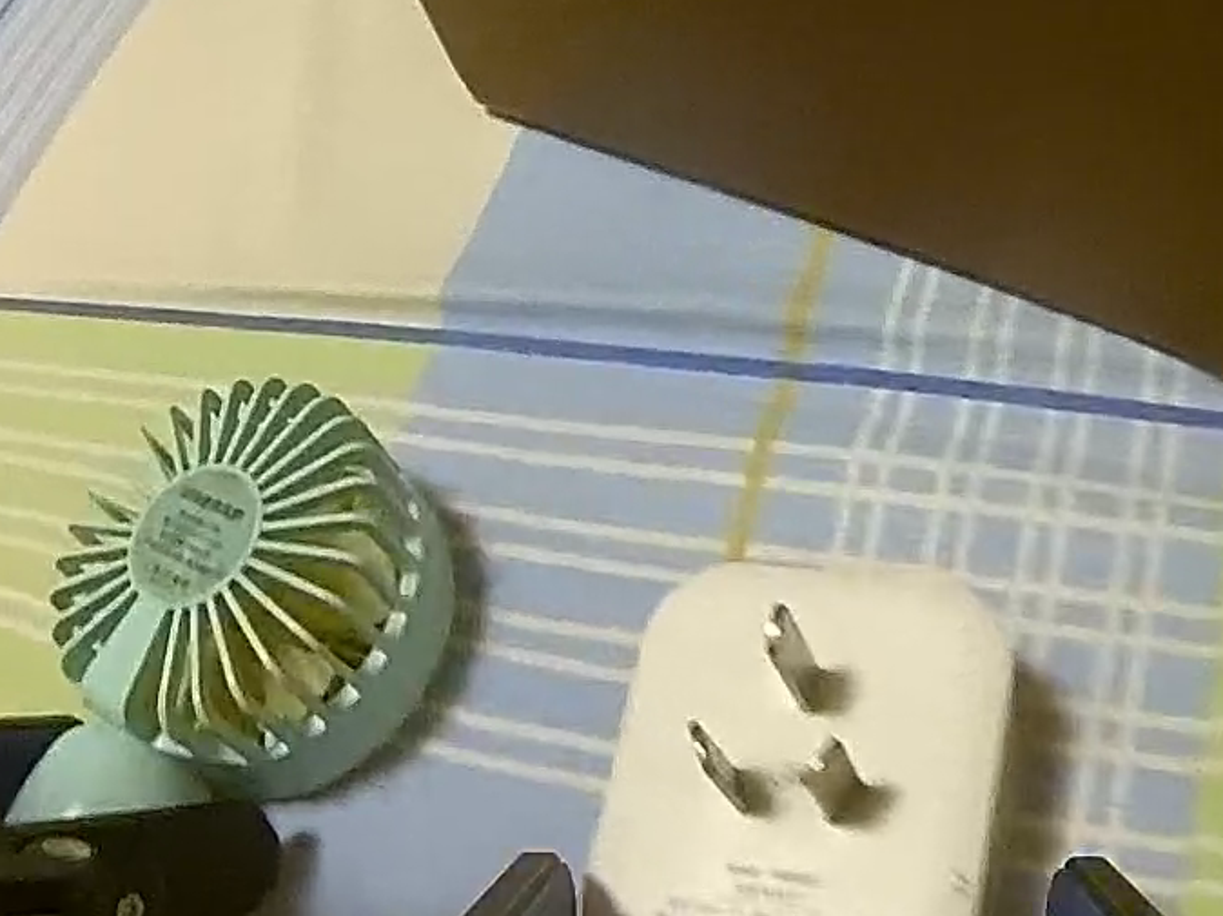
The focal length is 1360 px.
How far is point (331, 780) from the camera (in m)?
0.206
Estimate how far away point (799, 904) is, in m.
0.157
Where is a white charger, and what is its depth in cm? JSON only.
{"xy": [810, 750], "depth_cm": 16.4}
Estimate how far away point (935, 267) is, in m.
0.228
